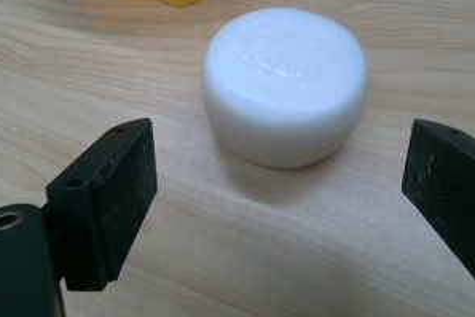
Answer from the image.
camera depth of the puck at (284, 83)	5 inches
